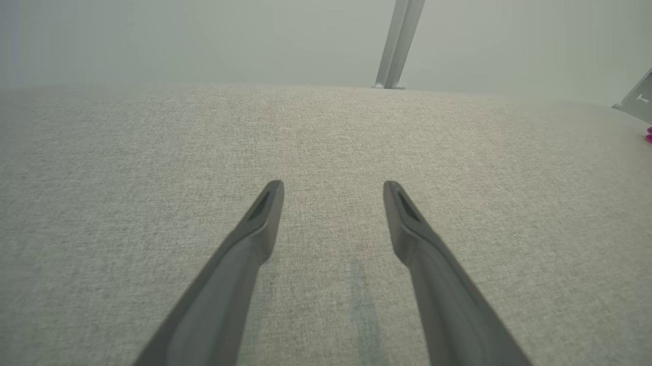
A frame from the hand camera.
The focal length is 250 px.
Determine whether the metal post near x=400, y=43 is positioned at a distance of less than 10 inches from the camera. No
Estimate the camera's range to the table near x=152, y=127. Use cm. The depth is 20.2 centimeters.
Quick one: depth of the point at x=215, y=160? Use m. The point at x=215, y=160 sits about 0.182 meters away.
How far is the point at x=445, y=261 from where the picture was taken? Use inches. It's about 2.7 inches away.
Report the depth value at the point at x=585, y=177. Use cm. I'd say 22.9 centimeters.
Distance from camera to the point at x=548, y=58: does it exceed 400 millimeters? Yes
